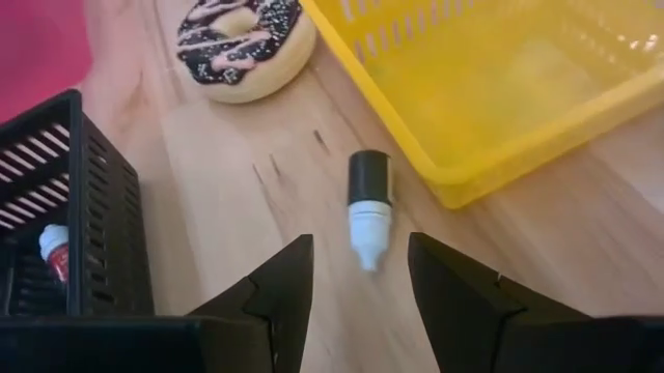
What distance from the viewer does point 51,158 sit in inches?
6.67

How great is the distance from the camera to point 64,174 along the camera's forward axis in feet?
0.583

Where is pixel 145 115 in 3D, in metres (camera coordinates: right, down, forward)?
(-0.123, -0.049, 0.218)

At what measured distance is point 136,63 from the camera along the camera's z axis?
24.7cm

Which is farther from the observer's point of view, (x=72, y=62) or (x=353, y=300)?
(x=72, y=62)

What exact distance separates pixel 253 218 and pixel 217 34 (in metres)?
0.109

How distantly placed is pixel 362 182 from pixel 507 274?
0.211ft

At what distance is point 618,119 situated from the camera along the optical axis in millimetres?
134

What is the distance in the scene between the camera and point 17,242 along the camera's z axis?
0.621ft

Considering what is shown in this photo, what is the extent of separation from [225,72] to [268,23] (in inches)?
1.40

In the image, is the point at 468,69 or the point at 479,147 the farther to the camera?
the point at 468,69

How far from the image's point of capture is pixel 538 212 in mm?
131

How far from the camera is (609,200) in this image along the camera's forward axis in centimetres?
12.6

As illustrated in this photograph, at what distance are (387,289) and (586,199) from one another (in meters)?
0.084

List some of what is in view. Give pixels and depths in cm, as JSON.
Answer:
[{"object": "small black-and-white bottle", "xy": [368, 202], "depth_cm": 13.3}, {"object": "red-capped bottle", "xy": [52, 249], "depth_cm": 16.1}]

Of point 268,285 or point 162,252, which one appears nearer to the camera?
point 268,285

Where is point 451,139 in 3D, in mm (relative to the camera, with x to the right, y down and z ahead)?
(53, -23, 152)

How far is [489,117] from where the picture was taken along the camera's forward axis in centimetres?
15.3
